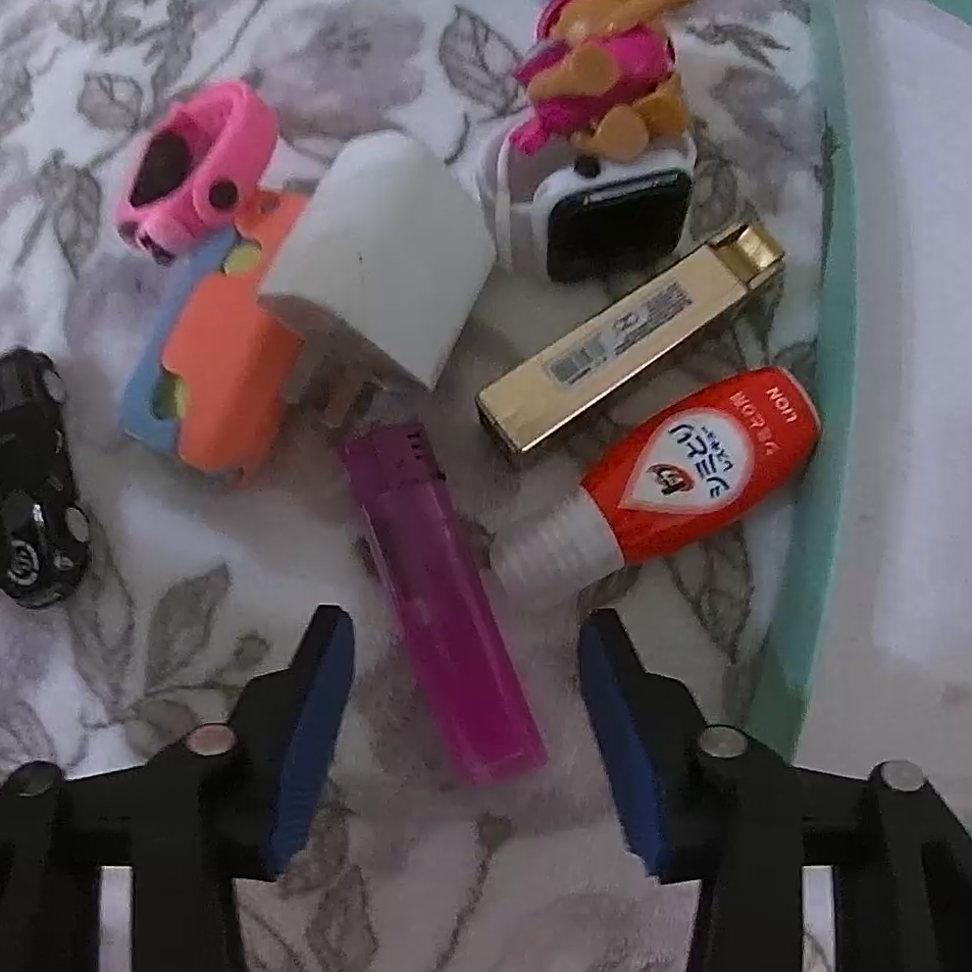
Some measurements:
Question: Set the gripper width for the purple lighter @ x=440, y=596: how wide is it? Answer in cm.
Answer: I'd say 1.9 centimetres.

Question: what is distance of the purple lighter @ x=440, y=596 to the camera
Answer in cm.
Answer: Depth: 12.7 centimetres.

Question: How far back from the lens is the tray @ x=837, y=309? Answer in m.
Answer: I'd estimate 0.125 metres.

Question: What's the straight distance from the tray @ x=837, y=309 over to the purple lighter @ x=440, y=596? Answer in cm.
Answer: 11.2 centimetres

